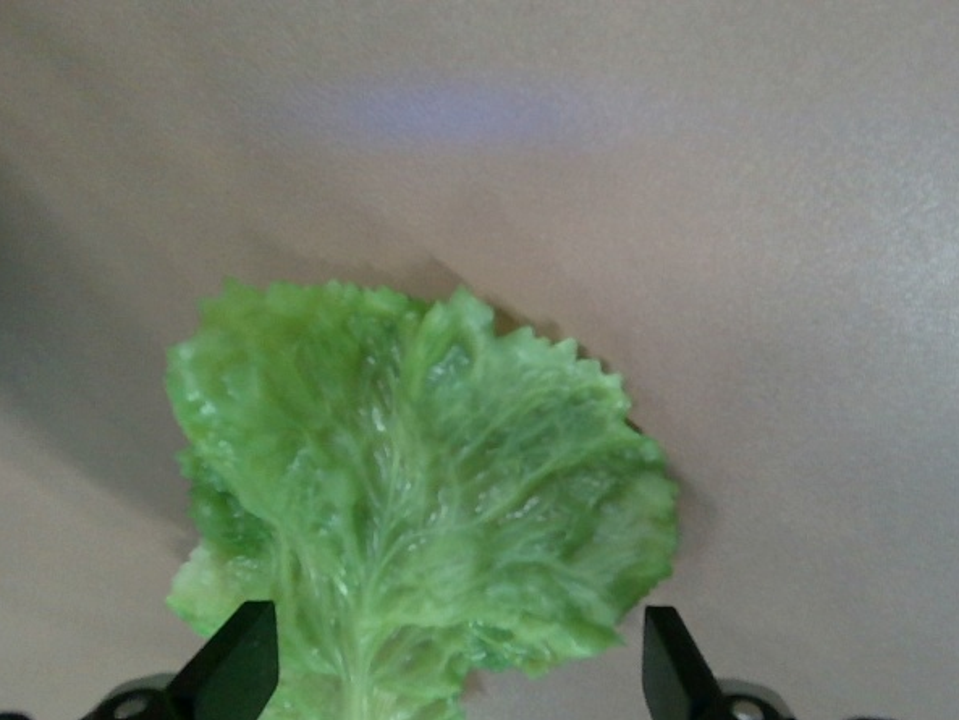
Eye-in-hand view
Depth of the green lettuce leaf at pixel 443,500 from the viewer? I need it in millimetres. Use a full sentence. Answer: The green lettuce leaf at pixel 443,500 lies at roughly 132mm from the camera.
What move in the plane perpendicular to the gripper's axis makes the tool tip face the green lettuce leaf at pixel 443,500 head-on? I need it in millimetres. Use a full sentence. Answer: You point straight at the green lettuce leaf at pixel 443,500 after moving 3mm left and 40mm up.
